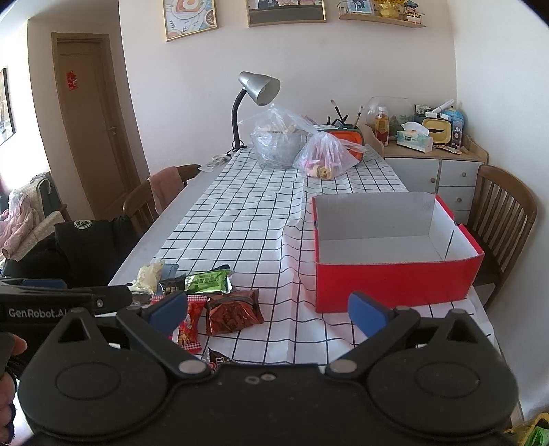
Suppose a sound pulse were emitted from the camera. Which would it hit later, the desk lamp or the brown foil packet seen at [229, 313]?
=> the desk lamp
Should the photographer's focus distance for the brown foil packet seen at [229, 313] be set nearer or farther compared with that for the desk lamp?
=> nearer
Treated as a south-up map, would the brown foil packet seen at [229, 313] lie to the south of the desk lamp?
=> no
If detections are sorted by top-left-origin y in descending order, which comes first, the brown foil packet seen at [229, 313] or the desk lamp?
=> the brown foil packet
